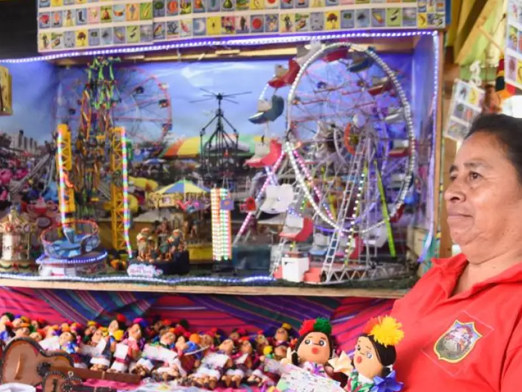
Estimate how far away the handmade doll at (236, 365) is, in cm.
297.7
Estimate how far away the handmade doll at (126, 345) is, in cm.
311.9
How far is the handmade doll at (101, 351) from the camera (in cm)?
316.0
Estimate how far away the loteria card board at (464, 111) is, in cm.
288.7
